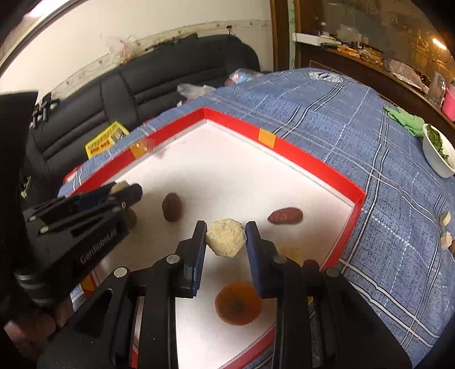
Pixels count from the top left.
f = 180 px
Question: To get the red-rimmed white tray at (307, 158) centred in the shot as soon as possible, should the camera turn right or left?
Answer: right

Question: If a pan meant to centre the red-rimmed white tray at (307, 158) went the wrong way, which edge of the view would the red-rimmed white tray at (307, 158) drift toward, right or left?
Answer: right

